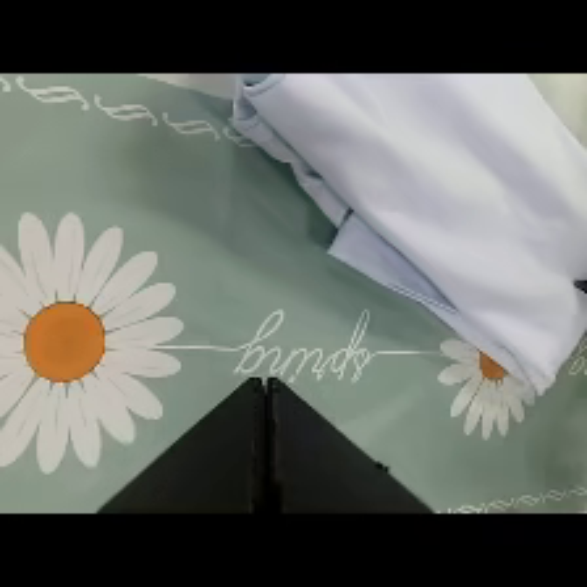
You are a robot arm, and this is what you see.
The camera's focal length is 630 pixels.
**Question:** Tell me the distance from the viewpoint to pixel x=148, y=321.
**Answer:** Approximately 31.9 cm.

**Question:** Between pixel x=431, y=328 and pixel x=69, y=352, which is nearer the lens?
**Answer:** Pixel x=69, y=352 is in front.

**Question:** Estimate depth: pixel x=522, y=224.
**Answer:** Estimated at 42.9 cm.

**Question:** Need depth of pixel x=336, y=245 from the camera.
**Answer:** I'd estimate 37.9 cm.

